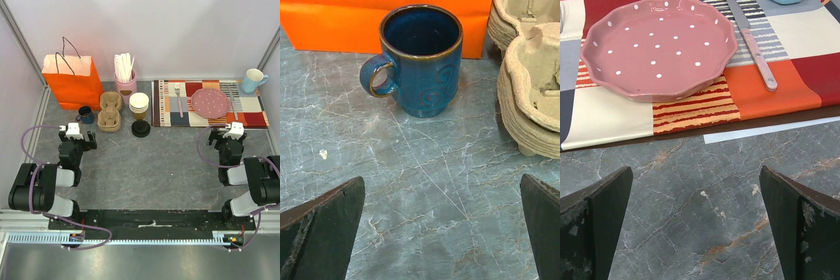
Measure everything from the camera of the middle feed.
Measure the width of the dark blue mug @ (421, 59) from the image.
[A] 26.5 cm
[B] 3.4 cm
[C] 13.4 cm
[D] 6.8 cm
[D] 6.8 cm
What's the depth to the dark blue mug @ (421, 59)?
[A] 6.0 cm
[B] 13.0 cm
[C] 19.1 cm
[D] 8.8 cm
[C] 19.1 cm
